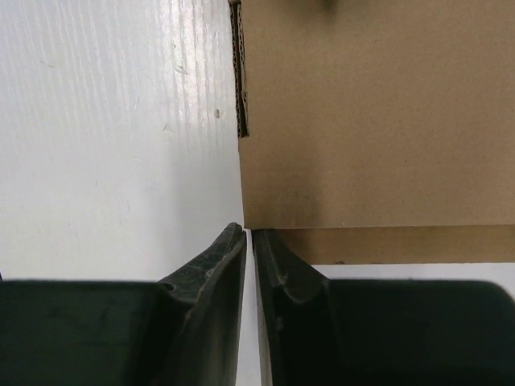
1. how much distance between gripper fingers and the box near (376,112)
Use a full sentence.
The box lies roughly 0.075 m from the fingertips.
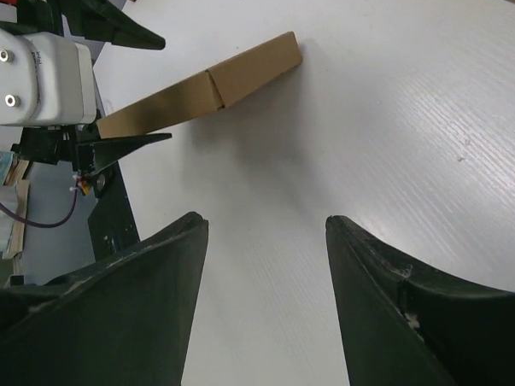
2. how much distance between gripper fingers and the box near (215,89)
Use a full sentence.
The box near (215,89) lies roughly 0.139 m from the fingertips.
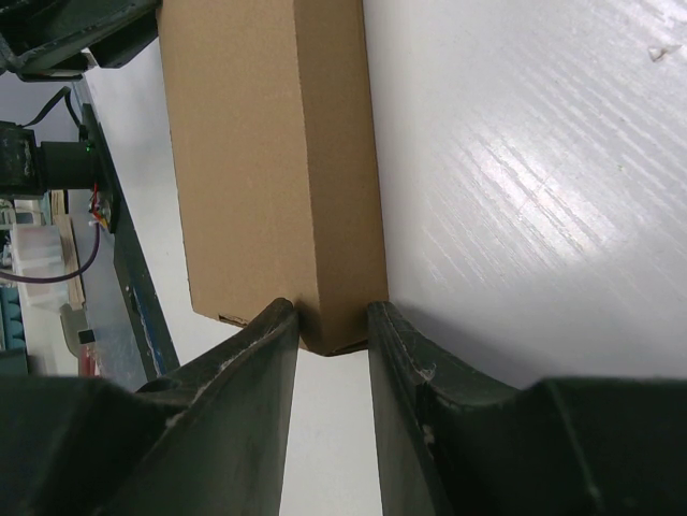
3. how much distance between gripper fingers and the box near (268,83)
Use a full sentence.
The box near (268,83) lies roughly 0.081 m from the fingertips.
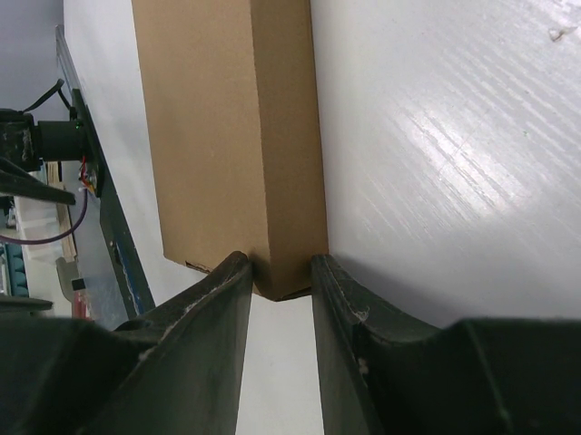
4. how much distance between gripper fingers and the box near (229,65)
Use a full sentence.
The box near (229,65) lies roughly 0.082 m from the fingertips.
